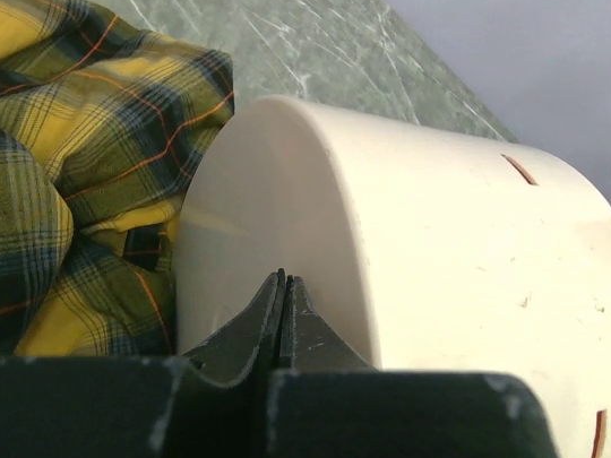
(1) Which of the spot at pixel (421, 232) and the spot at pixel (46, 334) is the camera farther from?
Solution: the spot at pixel (46, 334)
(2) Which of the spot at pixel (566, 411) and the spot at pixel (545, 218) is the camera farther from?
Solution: the spot at pixel (545, 218)
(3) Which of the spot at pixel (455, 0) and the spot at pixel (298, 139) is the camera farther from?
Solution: the spot at pixel (455, 0)
